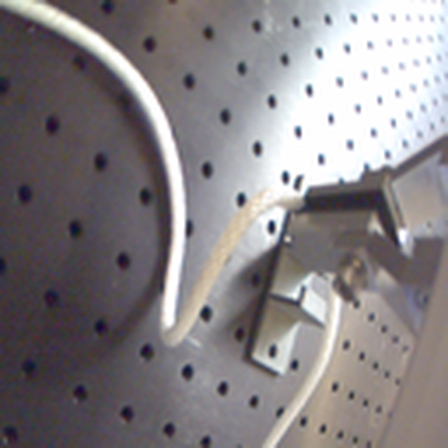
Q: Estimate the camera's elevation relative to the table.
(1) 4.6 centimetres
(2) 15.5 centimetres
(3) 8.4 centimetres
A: 2
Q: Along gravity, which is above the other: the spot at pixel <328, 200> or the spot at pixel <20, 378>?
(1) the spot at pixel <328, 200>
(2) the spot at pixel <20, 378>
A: 1
